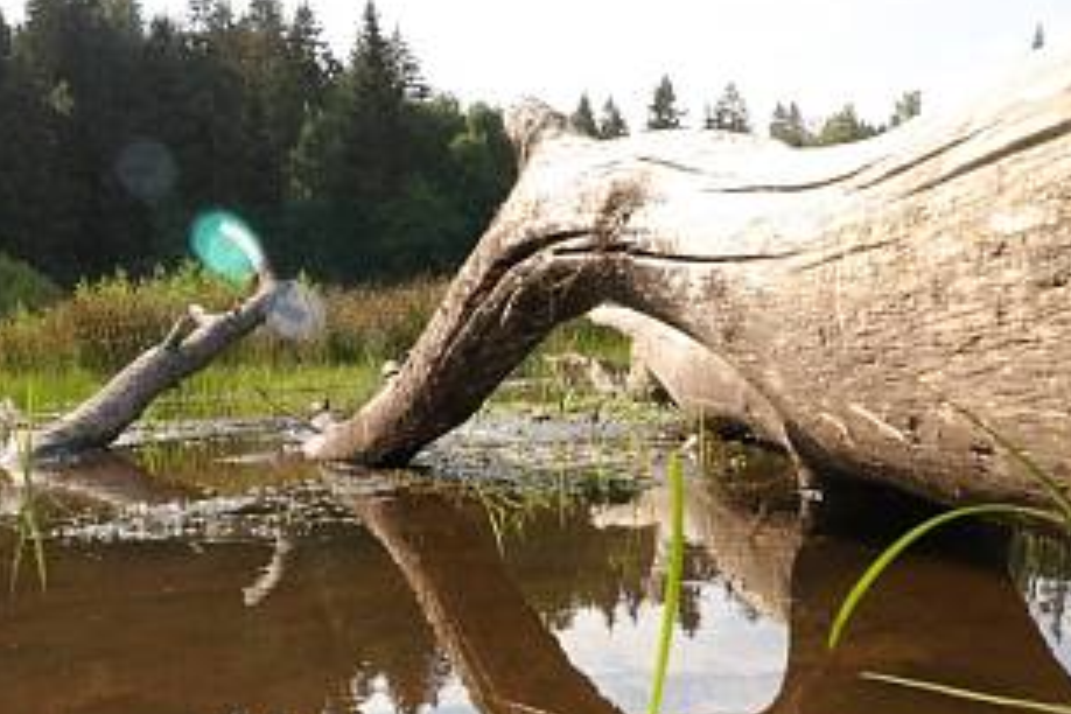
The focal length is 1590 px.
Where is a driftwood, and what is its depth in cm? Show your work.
Position in the image: (152, 376)
Edge pixels: (12, 460), (288, 285)
Size in pixels = sqrt((288 - 12)^2 + (460 - 285)^2) = 327 px
Actual size ≈ 78.5 cm
Distance from the camera = focal length * actual size / size in pixels = 1590 * 78.5 / 327 = 381.7 cm
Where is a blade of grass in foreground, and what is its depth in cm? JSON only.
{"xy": [666, 628], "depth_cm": 87.1}
